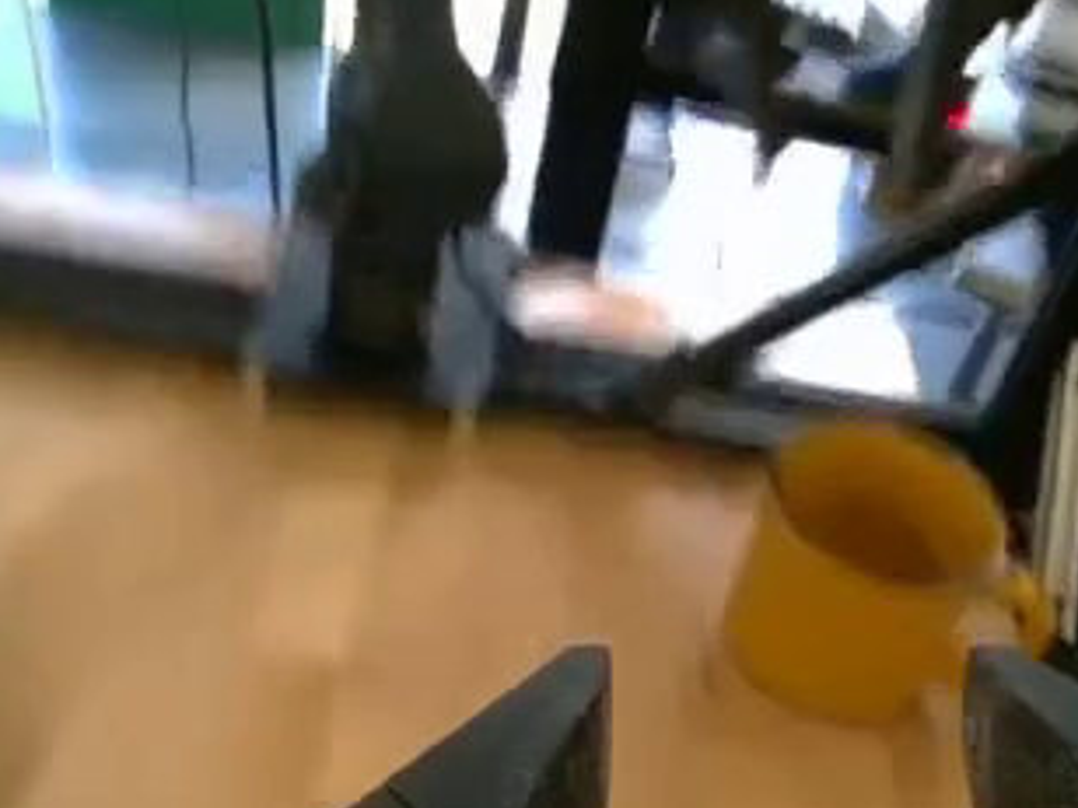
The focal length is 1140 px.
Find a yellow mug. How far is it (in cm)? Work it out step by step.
Location: (883, 533)
Opposite edges: (725, 626), (999, 512)
Size in the image = √((999 - 725)² + (626 - 512)²) = 297 px
Physical size ≈ 13.4 cm
Distance from the camera = focal length × physical size / size in the image = 1140 × 13.4 / 297 = 51.4 cm
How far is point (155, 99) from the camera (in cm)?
256.0
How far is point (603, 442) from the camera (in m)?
0.638
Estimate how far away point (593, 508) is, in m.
0.590
